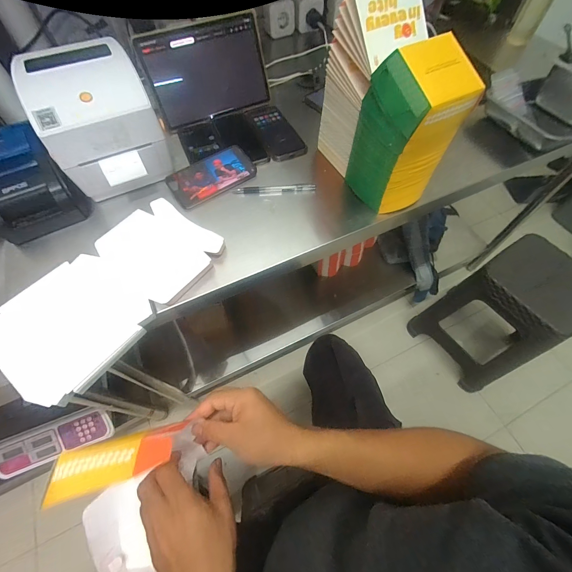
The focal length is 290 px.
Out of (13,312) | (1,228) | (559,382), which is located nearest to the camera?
(13,312)

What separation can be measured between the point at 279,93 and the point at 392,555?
85.1 cm

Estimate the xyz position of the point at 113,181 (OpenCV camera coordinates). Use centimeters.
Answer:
(-29.0, -17.6, 49.2)

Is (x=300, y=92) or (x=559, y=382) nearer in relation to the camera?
(x=300, y=92)

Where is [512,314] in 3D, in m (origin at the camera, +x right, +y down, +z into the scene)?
(0.661, 0.083, 0.842)

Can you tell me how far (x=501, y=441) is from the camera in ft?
3.646

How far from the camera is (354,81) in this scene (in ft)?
1.421

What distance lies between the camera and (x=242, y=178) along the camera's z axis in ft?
1.849

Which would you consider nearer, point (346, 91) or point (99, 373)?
point (99, 373)

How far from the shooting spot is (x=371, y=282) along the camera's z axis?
50.82 inches

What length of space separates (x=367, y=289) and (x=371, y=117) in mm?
954

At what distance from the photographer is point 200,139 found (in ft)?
2.027

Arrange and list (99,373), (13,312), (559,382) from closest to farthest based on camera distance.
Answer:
(99,373) < (13,312) < (559,382)

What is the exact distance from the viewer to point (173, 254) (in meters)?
0.471

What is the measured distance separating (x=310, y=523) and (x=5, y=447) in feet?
3.275

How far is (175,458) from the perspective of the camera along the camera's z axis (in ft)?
1.250

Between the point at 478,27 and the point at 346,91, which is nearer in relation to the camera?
the point at 346,91

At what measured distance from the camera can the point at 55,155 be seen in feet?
1.475

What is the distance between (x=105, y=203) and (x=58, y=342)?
10.36 inches

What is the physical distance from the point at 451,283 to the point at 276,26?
128.2 cm

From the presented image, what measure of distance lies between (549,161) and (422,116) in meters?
1.920

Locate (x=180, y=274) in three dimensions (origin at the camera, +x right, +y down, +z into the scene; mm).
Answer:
(-164, -18, 456)

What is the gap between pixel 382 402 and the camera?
63.4cm
